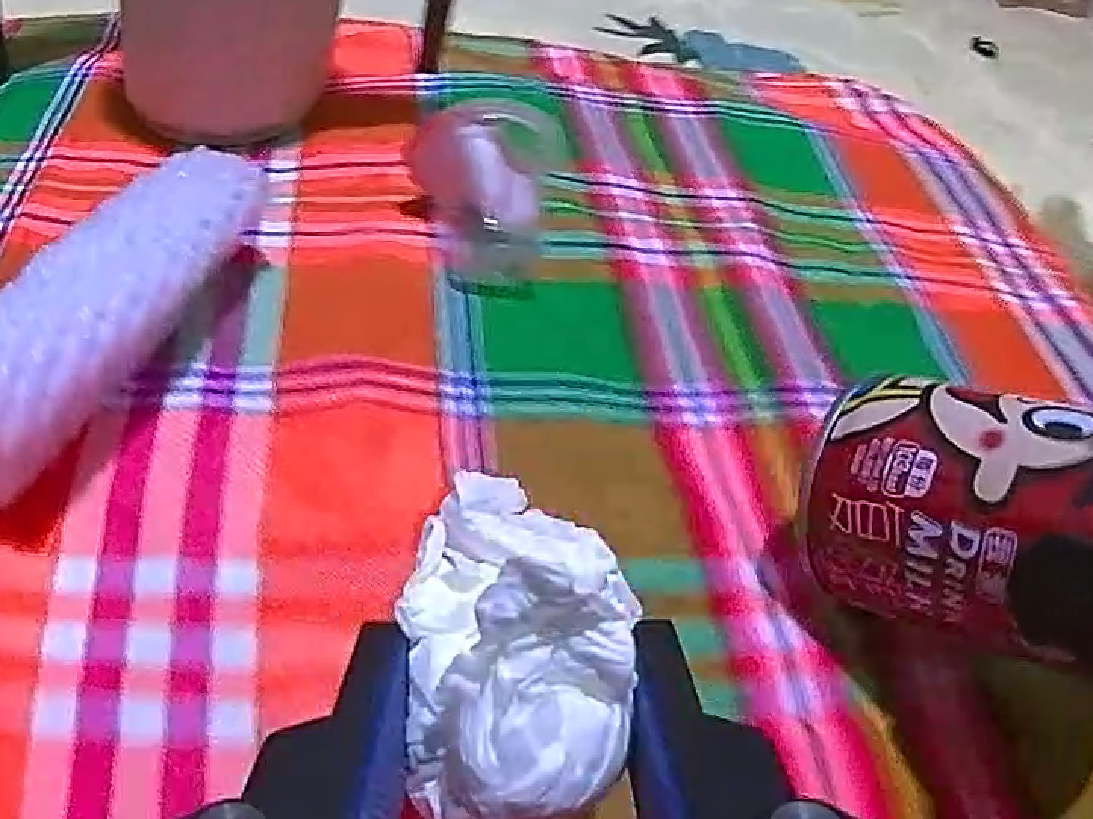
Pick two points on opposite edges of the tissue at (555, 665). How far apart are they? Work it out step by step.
True size ≈ 2.7 cm
Edge pixels: (410, 649), (636, 674)
Apparent size = sqrt((636 - 410)^2 + (674 - 649)^2) = 227 px
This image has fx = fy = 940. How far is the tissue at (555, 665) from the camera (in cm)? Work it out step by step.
Distance from the camera = focal length * true size / apparent size = 940 * 2.7 / 227 = 11.2 cm
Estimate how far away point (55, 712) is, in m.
0.147
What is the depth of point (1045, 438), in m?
0.153
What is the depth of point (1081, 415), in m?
0.155
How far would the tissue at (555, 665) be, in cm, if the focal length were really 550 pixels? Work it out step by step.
Distance from the camera = focal length * true size / apparent size = 550 * 2.7 / 227 = 6.5 cm
